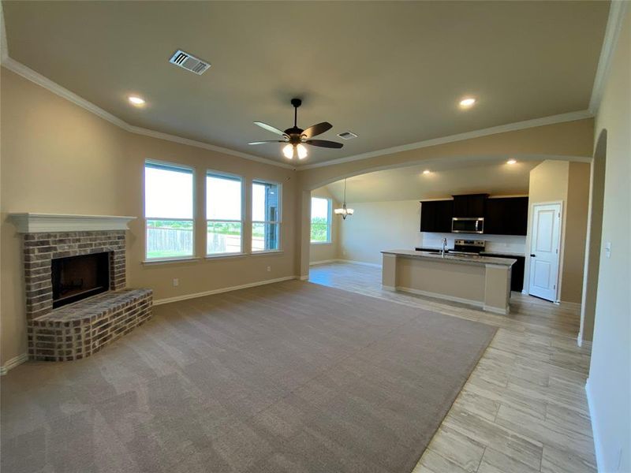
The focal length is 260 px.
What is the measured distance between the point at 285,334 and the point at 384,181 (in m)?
6.29

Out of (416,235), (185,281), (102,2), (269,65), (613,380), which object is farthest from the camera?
(416,235)

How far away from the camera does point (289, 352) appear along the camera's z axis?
2994mm

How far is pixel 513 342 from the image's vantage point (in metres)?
3.42

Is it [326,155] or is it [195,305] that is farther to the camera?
[326,155]

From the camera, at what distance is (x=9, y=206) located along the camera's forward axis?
8.39 feet

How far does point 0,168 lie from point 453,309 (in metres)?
6.28

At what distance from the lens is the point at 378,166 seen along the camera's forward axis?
5.38 metres

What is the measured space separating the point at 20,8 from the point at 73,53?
1.66 ft

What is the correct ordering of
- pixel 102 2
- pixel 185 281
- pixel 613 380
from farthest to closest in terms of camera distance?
1. pixel 185 281
2. pixel 102 2
3. pixel 613 380

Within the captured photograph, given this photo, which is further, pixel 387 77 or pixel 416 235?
pixel 416 235

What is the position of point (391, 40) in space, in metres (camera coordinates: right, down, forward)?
(0.63, -1.61, 2.12)

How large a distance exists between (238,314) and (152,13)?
12.1 feet

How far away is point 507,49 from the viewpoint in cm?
218

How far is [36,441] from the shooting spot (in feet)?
5.72

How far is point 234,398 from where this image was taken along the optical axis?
2217mm

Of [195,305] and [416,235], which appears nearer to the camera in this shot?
[195,305]

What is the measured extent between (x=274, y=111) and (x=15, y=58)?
8.35 feet

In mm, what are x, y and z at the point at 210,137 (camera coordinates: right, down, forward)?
(-1923, -1808, 4707)

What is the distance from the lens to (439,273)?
5449 mm

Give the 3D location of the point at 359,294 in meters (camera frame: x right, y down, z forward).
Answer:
(0.96, 1.27, 5.62)

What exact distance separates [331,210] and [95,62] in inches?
337

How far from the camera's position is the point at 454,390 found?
239 cm
